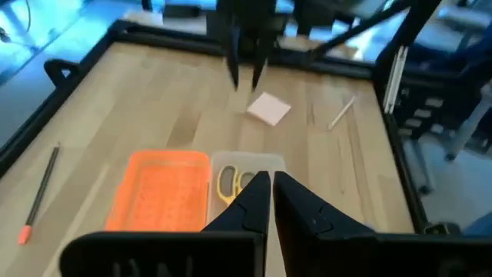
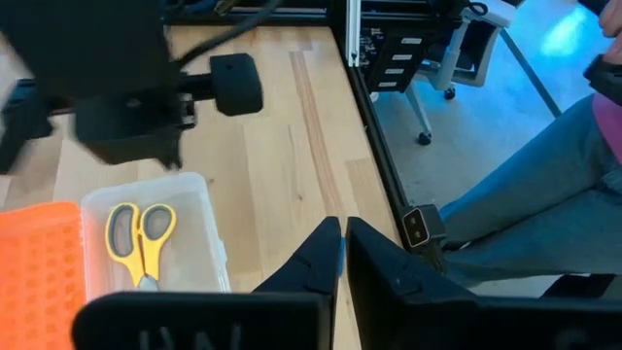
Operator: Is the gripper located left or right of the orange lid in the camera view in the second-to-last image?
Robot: Right.
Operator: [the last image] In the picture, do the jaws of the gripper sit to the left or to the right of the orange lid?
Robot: Right.
